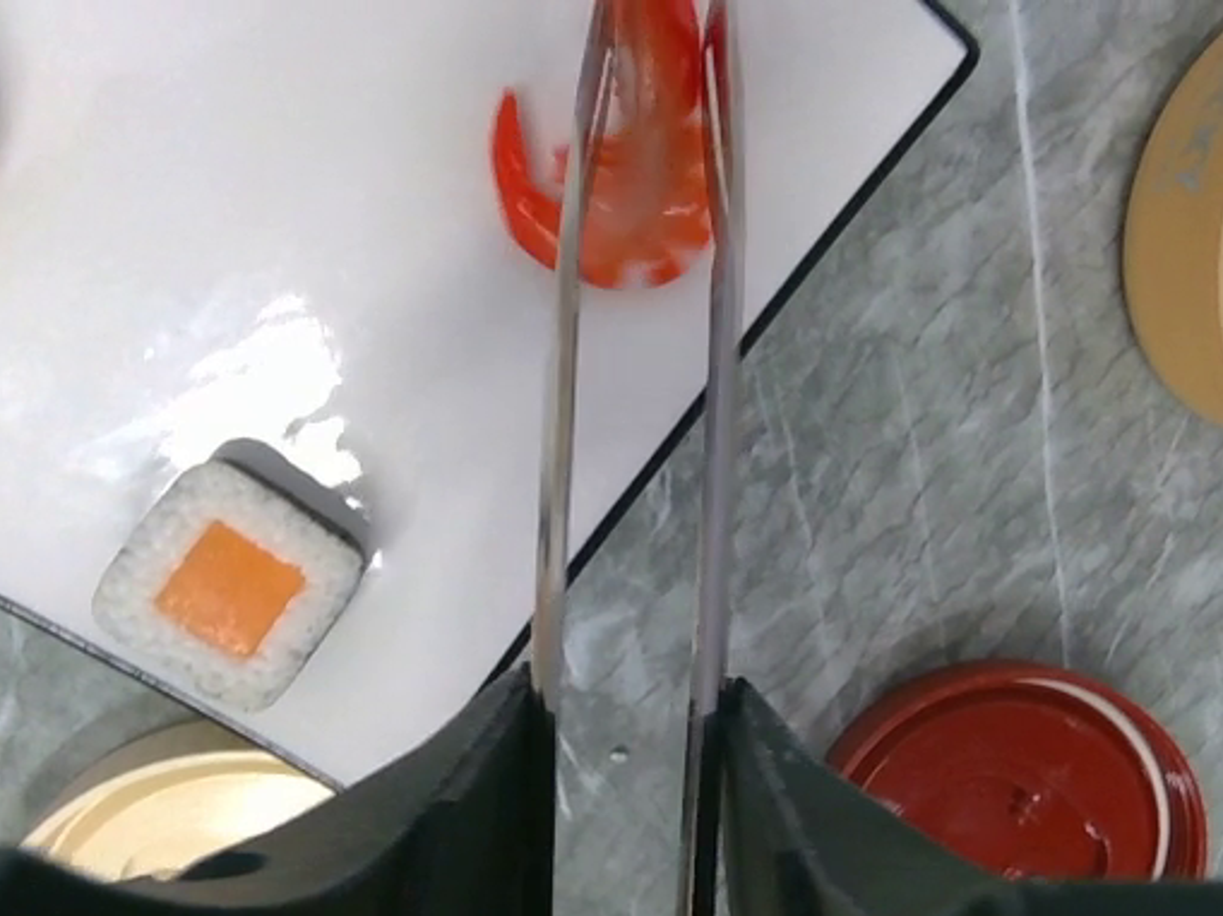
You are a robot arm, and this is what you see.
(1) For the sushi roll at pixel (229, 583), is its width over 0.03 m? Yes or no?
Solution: Yes
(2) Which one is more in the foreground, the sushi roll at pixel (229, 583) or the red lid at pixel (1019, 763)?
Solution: The sushi roll
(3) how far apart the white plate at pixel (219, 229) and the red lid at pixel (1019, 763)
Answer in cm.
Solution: 24.3 cm
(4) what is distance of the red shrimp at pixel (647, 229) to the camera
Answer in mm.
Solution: 182 mm
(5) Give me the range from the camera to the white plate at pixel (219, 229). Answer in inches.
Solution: 7.2 in
